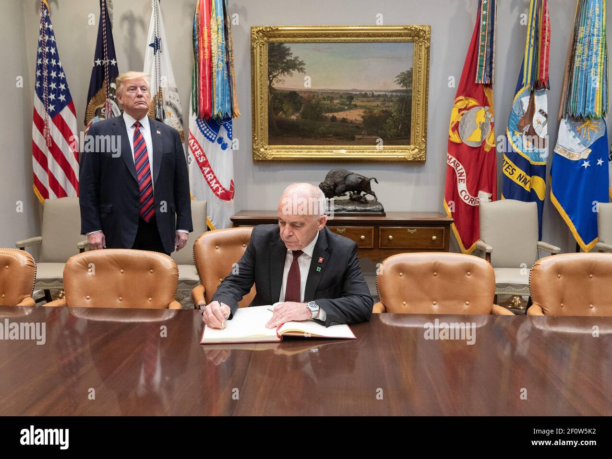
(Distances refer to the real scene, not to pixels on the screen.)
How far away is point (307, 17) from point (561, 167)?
294cm

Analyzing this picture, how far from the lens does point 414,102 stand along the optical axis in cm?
495

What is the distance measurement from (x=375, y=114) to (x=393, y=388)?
13.4 feet

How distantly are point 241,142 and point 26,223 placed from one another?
2354mm

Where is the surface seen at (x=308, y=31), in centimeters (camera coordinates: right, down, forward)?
(3, -201, 489)

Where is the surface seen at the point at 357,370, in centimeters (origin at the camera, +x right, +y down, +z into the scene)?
(15, 42, 143)

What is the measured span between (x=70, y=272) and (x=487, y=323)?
73.5 inches

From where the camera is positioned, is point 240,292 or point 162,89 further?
point 162,89

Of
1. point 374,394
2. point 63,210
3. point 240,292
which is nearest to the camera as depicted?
point 374,394

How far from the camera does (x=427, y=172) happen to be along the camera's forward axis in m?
5.10

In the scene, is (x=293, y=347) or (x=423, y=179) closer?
(x=293, y=347)

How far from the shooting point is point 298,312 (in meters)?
1.77

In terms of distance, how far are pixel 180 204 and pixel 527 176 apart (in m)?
3.35

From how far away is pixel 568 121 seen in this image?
4.61m

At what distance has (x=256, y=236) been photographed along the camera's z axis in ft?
7.10

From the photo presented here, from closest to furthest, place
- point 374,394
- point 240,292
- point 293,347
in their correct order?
1. point 374,394
2. point 293,347
3. point 240,292

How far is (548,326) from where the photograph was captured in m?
1.85

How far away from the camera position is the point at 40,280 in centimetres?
384

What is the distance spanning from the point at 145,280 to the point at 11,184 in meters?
3.22

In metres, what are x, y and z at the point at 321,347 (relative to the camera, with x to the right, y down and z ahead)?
(0.05, 0.40, 1.61)

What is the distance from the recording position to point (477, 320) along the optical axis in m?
1.92

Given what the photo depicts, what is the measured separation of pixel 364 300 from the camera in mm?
1913
